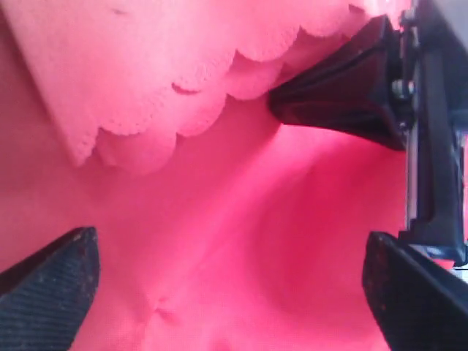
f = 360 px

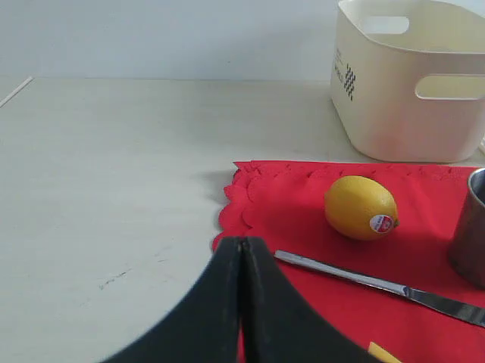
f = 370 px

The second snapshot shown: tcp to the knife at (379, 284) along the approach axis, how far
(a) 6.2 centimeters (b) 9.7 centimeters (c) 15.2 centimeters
(c) 15.2 centimeters
